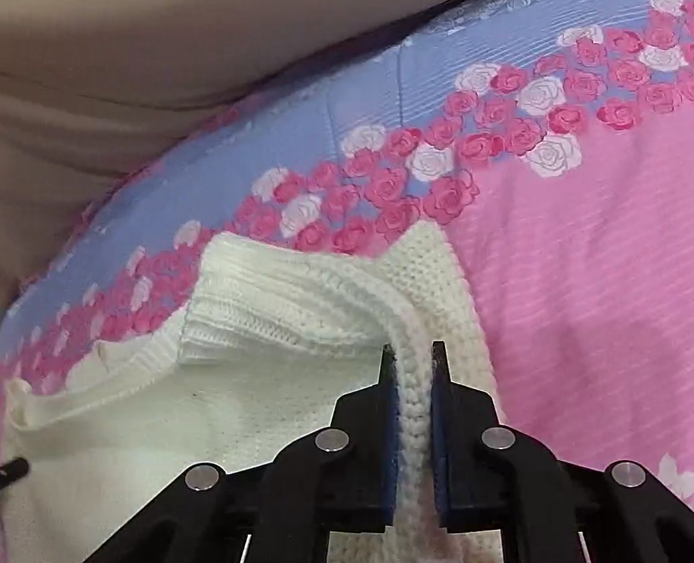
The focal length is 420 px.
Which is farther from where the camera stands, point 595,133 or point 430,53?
point 430,53

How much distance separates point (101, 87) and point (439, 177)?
0.45m

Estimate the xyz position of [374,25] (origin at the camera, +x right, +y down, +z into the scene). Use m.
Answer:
(0.020, -0.273, 0.392)

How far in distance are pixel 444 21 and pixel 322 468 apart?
0.42 m

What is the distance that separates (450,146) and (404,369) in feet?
0.65

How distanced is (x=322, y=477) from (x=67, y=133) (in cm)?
63.1

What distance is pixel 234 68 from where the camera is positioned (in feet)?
1.44

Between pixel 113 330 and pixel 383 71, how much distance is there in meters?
0.36

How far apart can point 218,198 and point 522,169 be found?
280 mm

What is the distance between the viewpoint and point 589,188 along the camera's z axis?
196mm

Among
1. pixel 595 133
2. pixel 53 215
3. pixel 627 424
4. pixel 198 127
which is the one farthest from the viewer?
pixel 53 215

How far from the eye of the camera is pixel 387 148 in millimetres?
296

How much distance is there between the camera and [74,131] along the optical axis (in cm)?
48.8

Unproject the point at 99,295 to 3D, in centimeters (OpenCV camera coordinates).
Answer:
(-29.4, 2.0, 43.5)

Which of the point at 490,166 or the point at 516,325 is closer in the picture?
the point at 516,325

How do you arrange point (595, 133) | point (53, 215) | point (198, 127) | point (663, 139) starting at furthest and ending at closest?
1. point (53, 215)
2. point (198, 127)
3. point (595, 133)
4. point (663, 139)

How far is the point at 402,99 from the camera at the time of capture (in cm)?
31.4

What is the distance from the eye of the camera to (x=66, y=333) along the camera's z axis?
446 mm

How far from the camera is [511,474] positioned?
0.229ft

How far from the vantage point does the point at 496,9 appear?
322mm

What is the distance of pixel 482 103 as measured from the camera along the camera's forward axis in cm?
26.8

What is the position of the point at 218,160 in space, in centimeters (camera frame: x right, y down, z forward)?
(-14.4, -12.9, 43.5)

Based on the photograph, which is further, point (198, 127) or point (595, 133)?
point (198, 127)
